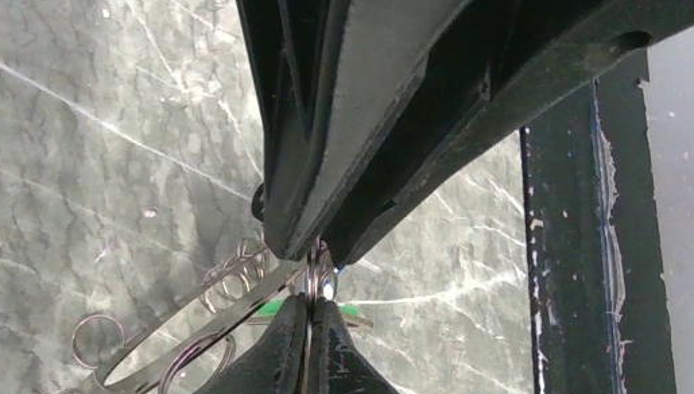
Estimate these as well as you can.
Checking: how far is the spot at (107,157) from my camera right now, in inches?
10.4 inches
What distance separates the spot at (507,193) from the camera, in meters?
0.363 meters
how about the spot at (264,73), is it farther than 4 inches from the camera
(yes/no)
yes
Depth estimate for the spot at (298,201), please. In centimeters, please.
11.5 centimeters
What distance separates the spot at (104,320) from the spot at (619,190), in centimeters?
33.5 centimeters
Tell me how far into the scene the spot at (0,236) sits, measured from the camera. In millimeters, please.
238 millimeters
